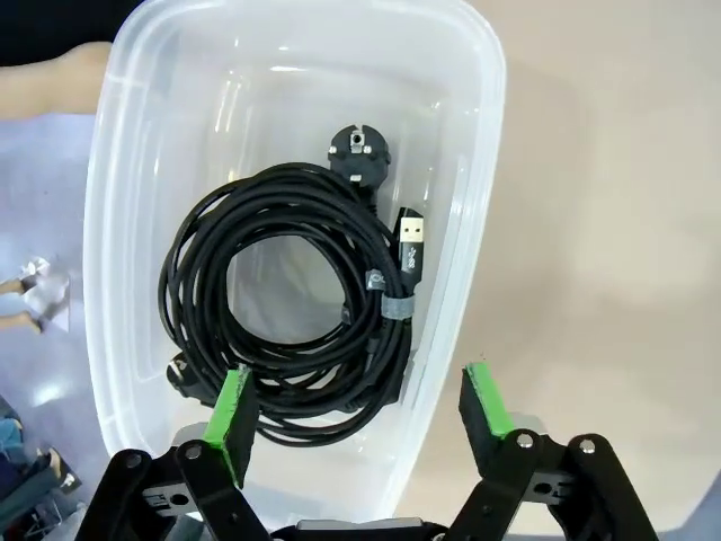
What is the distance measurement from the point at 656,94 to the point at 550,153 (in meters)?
0.106

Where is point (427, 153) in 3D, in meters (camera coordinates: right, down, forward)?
(0.046, -0.084, 0.265)

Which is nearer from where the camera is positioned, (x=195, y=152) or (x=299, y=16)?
(x=299, y=16)

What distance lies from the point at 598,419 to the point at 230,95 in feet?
1.278

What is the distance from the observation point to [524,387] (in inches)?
11.60

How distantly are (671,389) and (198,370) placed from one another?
0.384 meters

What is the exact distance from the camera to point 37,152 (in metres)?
1.381

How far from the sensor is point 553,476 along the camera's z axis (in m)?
0.089

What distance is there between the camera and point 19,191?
4.772ft

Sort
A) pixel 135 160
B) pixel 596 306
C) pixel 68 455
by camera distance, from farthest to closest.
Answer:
1. pixel 68 455
2. pixel 596 306
3. pixel 135 160

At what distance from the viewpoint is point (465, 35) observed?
15.1 cm

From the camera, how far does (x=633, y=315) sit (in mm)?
266

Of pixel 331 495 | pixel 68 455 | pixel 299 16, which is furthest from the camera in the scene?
pixel 68 455

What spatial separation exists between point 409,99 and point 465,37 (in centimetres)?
10.7

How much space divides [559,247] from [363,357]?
158mm

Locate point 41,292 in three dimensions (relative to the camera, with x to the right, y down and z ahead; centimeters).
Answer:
(-155.2, 6.9, 156.4)

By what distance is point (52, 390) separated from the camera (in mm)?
1712

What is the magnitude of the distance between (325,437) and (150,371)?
0.471ft

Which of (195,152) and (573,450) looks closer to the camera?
(573,450)

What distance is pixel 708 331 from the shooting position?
0.254 m

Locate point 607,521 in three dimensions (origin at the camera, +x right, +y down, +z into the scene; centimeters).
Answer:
(5.6, 5.4, 6.8)

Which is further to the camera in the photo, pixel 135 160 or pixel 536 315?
pixel 536 315

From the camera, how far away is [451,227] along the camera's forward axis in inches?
6.91
